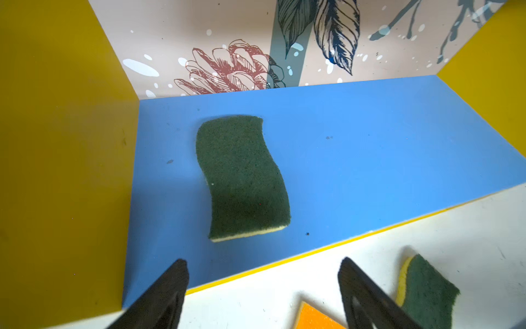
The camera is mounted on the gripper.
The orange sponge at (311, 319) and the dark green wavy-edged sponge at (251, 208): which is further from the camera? the orange sponge
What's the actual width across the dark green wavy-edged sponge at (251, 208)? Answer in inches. roughly 2.6in
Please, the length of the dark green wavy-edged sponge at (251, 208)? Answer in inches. roughly 4.5in
